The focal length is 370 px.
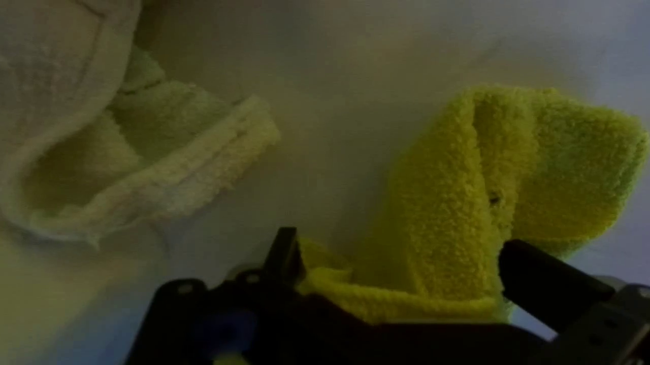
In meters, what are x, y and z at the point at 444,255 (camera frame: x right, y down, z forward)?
(0.038, 0.023, 0.121)

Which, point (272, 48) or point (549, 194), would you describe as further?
point (272, 48)

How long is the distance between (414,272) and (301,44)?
0.334 feet

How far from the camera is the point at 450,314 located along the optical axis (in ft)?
0.374

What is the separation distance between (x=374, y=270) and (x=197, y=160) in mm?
76

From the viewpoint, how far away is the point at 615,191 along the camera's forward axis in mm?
127

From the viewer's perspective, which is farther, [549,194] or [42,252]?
[549,194]

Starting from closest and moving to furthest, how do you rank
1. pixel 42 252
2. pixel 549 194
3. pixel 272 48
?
pixel 42 252
pixel 549 194
pixel 272 48

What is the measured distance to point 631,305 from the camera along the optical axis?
4.34 inches

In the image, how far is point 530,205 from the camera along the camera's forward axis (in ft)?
0.453

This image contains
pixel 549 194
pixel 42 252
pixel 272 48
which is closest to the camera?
pixel 42 252

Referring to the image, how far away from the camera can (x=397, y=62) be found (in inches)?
5.96

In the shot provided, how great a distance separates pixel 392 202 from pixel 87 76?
0.350 ft

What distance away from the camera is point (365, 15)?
0.152 metres

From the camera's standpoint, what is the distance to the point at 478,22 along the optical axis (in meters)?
0.147

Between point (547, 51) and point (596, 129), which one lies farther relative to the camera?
point (547, 51)

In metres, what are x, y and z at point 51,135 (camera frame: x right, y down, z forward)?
(-0.081, -0.015, 0.110)

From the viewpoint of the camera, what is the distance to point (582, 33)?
0.142 metres

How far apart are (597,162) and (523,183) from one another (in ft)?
0.077

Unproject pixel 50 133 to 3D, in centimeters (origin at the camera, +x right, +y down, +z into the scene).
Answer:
(-8.2, -1.5, 11.1)

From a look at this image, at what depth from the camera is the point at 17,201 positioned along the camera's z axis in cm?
9.9

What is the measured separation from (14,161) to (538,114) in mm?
161

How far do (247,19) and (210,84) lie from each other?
0.032m
